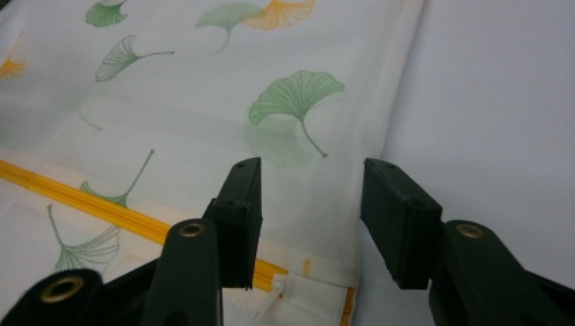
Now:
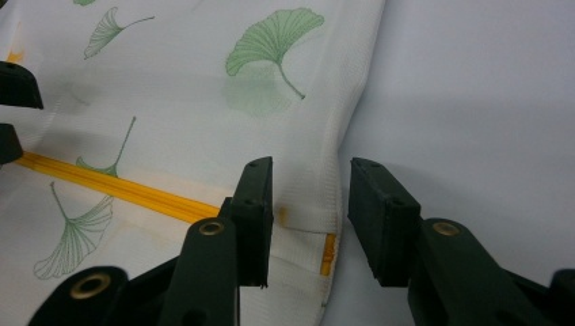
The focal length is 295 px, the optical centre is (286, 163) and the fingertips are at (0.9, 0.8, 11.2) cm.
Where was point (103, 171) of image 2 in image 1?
[111, 200]
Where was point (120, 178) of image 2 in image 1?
[129, 209]
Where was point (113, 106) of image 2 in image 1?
[128, 135]
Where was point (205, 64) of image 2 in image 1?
[228, 108]
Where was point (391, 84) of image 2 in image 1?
[407, 153]
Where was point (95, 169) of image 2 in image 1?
[102, 196]
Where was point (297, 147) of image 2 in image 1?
[320, 201]
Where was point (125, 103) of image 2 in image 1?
[141, 134]
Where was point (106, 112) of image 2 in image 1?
[122, 140]
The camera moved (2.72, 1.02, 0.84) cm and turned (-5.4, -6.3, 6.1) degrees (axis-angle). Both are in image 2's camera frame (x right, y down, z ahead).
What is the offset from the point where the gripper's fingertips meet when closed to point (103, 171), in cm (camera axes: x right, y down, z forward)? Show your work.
Match in image 1: (111, 200)
Lens distortion: small
With the camera's turn undone = (111, 200) rotated by (5.4, 6.3, -6.1) degrees = (157, 186)
Disparity in x = 157 - 103 = 54 px
Pixels from centre = 157 - 286 = -129 px
Depth = (focal length * move right - pixels from centre * move ahead) / disparity = (295 * 2.72 - (-129) * 0.84) / 54 = (802.4 - (-108.36)) / 54 = 910.76 / 54 = 16.9 cm
Right of the camera = (x - centre x) * depth / focal length = (103 - 286) * 16.9 / 295 = -10.5 cm
Down from the camera = (y - centre y) * depth / focal length = (171 - 163) * 16.9 / 295 = 0.5 cm
From the fingertips = (right, down, depth) - fingertips = (-10.5, 0.5, 16.9) - (0.9, 0.8, 11.2) = (-11.4, -0.3, 5.7) cm
Between the fingers? no
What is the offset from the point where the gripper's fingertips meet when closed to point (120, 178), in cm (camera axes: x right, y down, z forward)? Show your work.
Match in image 1: (129, 209)
Lens distortion: small
With the camera's turn undone = (129, 209) rotated by (5.4, 6.3, -6.1) degrees = (174, 193)
Disparity in x = 174 - 120 = 54 px
Pixels from centre = 174 - 286 = -112 px
Depth = (focal length * move right - pixels from centre * move ahead) / disparity = (295 * 2.72 - (-112) * 0.84) / 54 = (802.4 - (-94.08)) / 54 = 896.48 / 54 = 16.6 cm
Right of the camera = (x - centre x) * depth / focal length = (120 - 286) * 16.6 / 295 = -9.3 cm
Down from the camera = (y - centre y) * depth / focal length = (178 - 163) * 16.6 / 295 = 0.8 cm
From the fingertips = (right, down, depth) - fingertips = (-9.3, 0.8, 16.6) - (0.9, 0.8, 11.2) = (-10.2, 0.0, 5.4) cm
Between the fingers? no
